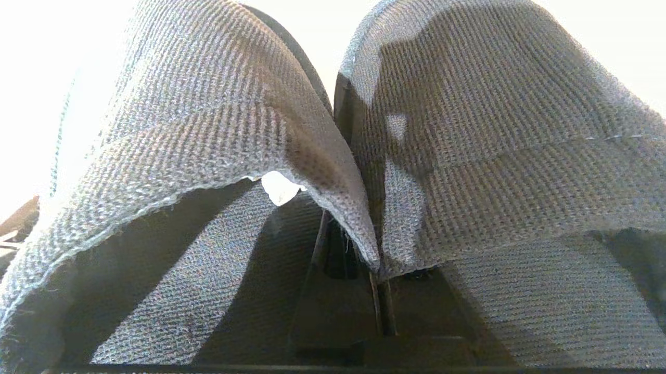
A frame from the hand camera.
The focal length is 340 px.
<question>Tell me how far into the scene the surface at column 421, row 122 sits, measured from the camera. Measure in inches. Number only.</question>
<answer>4.2</answer>
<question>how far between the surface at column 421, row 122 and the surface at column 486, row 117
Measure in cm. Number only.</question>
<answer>2.0</answer>
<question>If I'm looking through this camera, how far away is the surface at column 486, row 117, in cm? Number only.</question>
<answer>10.3</answer>
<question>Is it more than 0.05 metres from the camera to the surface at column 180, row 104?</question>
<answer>yep</answer>
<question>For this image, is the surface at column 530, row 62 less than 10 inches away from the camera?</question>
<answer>yep</answer>
